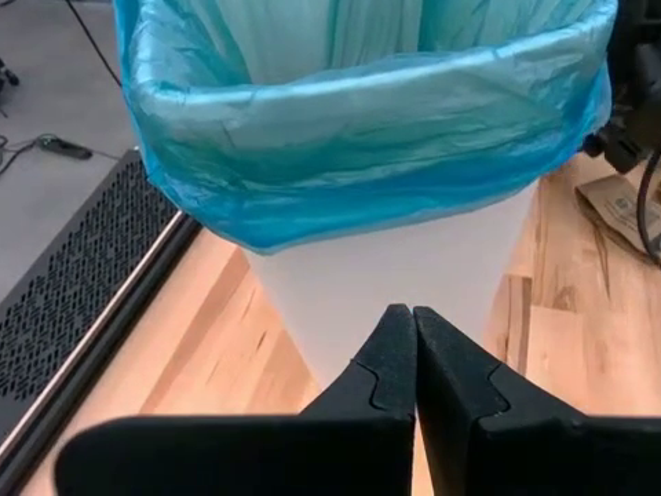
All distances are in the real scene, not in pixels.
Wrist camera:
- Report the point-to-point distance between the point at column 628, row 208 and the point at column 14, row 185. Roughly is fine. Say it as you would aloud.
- two thousand two hundred forty-one millimetres
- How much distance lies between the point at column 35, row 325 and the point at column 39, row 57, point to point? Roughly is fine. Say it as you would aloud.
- two thousand six hundred seventy-three millimetres
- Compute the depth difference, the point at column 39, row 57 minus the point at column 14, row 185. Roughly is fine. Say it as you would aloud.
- seven hundred seventy-three millimetres
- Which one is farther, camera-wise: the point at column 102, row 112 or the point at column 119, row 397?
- the point at column 102, row 112
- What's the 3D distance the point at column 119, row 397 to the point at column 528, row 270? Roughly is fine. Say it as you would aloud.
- three hundred ninety millimetres
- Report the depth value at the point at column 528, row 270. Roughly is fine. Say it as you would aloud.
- four hundred twenty-two millimetres
